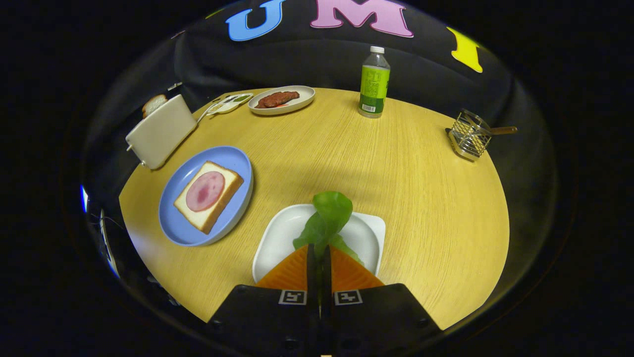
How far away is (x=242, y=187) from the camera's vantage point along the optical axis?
0.230 meters

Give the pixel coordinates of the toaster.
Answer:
(161, 131)

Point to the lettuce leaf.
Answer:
[327,217]

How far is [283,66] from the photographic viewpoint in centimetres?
47.7

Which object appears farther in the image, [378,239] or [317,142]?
[317,142]

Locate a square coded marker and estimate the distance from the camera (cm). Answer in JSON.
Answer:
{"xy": [292, 297], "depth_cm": 6.2}

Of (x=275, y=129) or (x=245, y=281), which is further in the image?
(x=275, y=129)

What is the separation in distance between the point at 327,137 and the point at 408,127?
210 mm

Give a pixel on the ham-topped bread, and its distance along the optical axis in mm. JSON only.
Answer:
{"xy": [207, 196], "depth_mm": 198}

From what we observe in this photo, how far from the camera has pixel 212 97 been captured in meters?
0.689

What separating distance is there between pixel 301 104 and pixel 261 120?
4.52 inches

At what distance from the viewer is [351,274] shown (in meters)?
0.092

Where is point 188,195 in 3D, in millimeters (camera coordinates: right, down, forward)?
(-214, 18, 196)

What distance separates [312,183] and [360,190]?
7.3 cm

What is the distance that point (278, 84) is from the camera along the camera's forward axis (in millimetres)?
564

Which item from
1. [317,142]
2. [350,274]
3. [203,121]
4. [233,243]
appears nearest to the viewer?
[350,274]

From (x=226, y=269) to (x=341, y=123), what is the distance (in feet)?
1.250

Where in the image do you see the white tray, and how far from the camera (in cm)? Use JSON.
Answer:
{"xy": [282, 233], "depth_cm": 19.6}

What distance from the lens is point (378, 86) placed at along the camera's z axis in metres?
0.271

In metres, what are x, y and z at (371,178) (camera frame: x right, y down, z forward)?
(0.078, -0.011, 0.244)

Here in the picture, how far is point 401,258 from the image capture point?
0.169 meters

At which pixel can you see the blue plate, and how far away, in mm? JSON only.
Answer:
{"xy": [233, 158], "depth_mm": 262}

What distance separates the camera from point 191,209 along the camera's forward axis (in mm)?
182
